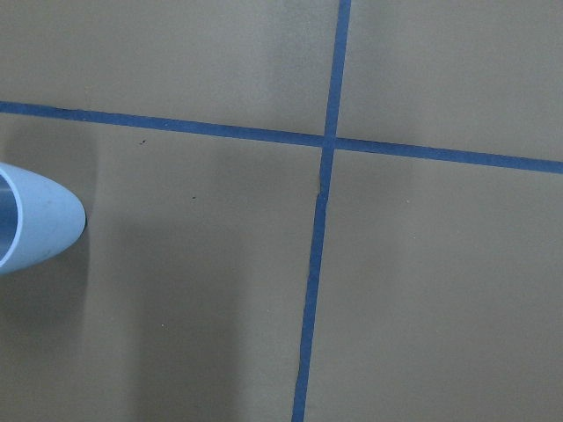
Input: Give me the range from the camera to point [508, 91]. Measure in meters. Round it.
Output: 0.35 meters.
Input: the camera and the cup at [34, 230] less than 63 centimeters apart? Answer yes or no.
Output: Yes.
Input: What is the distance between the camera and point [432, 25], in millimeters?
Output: 351 millimeters.
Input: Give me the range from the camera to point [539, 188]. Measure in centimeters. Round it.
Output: 35 centimeters.
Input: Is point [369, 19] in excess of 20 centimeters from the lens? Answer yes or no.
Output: Yes.
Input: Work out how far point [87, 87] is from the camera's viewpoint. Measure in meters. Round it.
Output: 0.35 meters.
